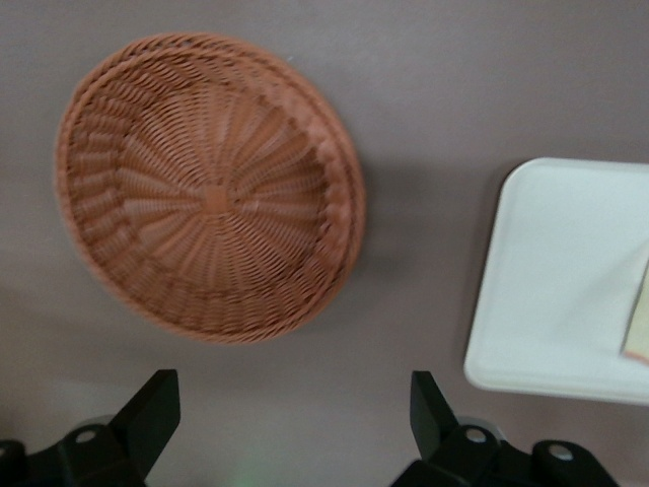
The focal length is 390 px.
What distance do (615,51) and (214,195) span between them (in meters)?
0.387

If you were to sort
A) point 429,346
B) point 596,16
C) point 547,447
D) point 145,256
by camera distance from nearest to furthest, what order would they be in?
point 547,447, point 596,16, point 145,256, point 429,346

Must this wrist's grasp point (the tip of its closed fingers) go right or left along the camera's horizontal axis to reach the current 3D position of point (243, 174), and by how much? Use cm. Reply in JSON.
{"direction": "left", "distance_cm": 7.0}

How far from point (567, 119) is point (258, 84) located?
0.284 metres

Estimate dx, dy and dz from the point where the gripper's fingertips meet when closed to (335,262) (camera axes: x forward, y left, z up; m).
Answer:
(0.215, -0.020, 0.039)

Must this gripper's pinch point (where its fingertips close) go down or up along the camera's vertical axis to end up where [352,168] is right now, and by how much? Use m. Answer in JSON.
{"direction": "up", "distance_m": 0.121}

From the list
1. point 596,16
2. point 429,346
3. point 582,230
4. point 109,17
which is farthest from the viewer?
point 429,346

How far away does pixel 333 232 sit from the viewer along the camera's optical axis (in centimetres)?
38.4

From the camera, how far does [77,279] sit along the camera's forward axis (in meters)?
0.468

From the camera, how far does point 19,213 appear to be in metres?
0.443

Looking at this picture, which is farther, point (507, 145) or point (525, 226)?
point (525, 226)

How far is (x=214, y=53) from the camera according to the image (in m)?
0.311

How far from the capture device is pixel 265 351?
48.2cm

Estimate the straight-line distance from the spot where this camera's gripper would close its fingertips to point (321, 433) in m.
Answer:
0.407

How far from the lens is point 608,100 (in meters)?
0.353

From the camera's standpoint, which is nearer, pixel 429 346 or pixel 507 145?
pixel 507 145

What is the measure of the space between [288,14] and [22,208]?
1.184 ft

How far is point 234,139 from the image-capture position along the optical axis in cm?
37.7

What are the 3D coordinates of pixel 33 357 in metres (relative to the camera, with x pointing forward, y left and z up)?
(0.516, 0.387, -0.144)

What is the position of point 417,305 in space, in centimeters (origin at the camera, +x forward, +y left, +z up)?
(44.2, -10.1, -6.4)

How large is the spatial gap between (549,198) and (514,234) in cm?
4.7

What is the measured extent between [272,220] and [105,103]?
183mm

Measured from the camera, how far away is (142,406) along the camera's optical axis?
119mm

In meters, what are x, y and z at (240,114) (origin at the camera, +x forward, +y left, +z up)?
(0.370, 0.081, 0.127)

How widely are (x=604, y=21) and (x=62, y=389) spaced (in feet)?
2.414

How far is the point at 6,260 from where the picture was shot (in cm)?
46.6

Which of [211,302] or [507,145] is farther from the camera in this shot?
[211,302]
